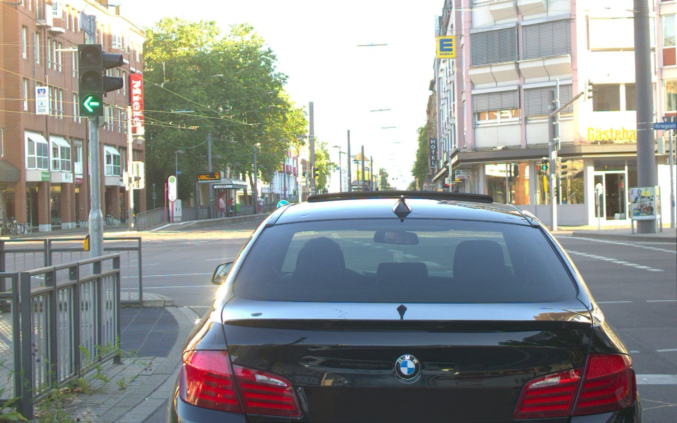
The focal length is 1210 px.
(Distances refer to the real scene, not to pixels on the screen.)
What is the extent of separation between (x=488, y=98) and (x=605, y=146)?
7.43m

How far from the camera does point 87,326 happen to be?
899cm

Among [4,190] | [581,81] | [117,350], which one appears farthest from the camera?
[4,190]

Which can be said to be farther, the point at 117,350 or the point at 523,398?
the point at 117,350

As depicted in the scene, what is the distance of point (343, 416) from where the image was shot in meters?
3.82

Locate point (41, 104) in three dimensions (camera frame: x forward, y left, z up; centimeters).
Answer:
(7731, 1886, 651)

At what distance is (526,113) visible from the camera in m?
64.5

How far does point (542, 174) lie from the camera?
58893 millimetres

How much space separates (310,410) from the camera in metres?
3.90

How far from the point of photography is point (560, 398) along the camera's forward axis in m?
3.86

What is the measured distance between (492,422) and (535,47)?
5579 cm

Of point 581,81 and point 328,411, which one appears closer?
point 328,411

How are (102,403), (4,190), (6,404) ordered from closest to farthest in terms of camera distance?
(6,404) → (102,403) → (4,190)

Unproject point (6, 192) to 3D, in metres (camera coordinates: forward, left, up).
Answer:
(70.44, 19.20, 0.83)

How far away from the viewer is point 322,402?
12.7 ft

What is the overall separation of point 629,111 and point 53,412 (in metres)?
51.5

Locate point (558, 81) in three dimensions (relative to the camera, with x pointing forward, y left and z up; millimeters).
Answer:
(57136, -10504, 5906)

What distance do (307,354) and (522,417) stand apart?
0.74 m

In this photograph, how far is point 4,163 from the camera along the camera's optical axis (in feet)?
231

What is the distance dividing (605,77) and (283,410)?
5414 centimetres

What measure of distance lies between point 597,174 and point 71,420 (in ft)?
167

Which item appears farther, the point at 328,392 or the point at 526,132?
the point at 526,132

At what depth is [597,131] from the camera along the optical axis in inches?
2206
